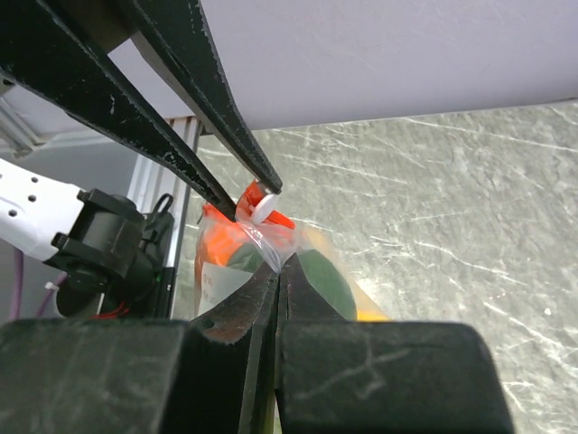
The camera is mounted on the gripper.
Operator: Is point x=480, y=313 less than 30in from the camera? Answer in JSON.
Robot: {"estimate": true}
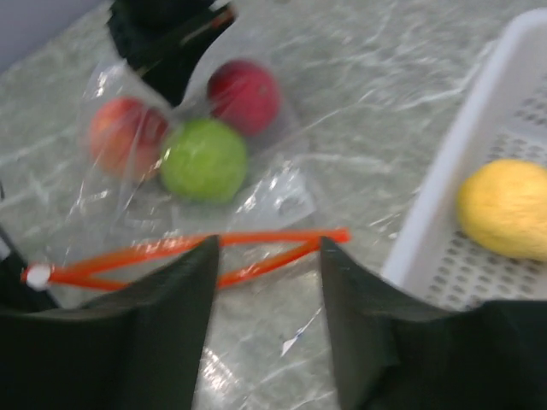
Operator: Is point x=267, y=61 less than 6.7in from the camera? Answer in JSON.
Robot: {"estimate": false}
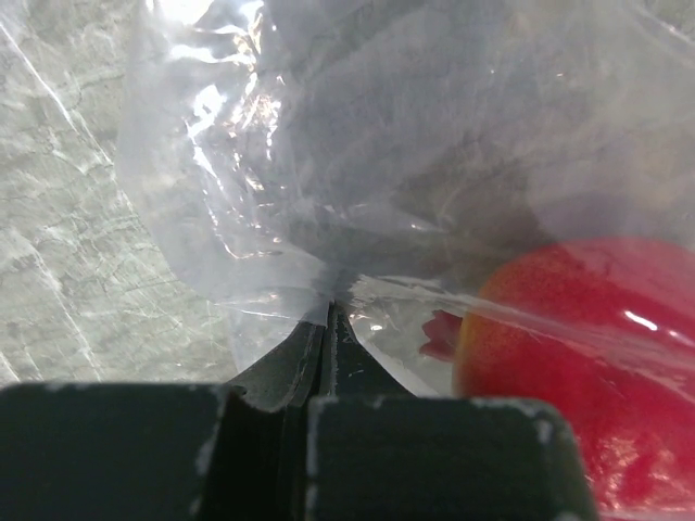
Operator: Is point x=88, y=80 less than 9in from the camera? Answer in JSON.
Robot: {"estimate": true}
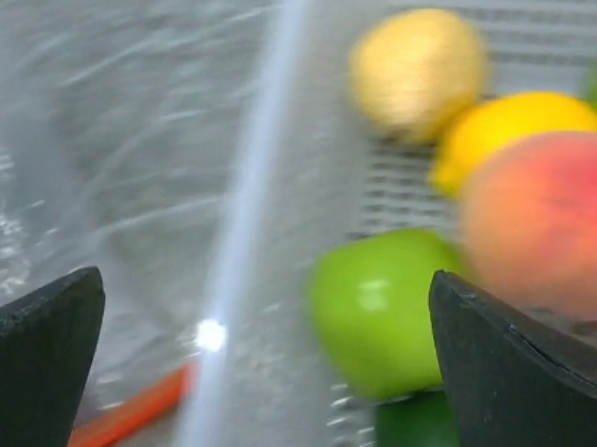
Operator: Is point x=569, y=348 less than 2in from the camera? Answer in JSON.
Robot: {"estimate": false}
